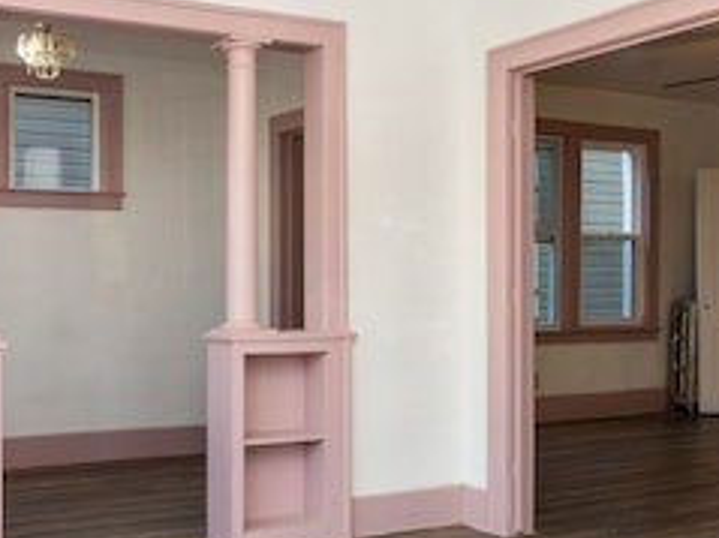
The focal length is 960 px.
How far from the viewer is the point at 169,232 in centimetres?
616

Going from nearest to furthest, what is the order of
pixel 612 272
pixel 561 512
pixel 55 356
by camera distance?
pixel 561 512
pixel 55 356
pixel 612 272

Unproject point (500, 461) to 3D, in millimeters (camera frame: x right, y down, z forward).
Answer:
(604, 860, 4390)

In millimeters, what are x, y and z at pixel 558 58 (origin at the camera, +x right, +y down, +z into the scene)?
(802, -876, 4247)

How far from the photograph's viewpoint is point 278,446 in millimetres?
4237

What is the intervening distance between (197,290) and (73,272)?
0.85 metres

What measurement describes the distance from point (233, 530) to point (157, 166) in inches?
116

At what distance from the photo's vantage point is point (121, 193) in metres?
5.96

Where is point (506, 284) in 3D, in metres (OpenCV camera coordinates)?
(0.63, 0.07, 4.44)

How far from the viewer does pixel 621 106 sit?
8.37 metres

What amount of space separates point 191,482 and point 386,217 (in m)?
1.96

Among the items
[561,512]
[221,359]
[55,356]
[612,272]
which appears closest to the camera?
[221,359]

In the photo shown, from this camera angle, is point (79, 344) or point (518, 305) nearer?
point (518, 305)

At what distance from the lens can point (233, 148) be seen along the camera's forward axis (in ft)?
13.5

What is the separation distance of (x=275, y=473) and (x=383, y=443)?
1.66 ft

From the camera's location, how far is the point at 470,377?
457cm

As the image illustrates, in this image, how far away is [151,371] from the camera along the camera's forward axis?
6080mm

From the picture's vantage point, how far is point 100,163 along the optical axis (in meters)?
5.92

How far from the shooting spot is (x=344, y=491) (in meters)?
4.17

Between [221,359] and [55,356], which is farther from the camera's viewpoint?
[55,356]

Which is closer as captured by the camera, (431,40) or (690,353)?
(431,40)

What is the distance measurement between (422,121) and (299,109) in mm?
2141

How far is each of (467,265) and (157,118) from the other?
8.33 ft
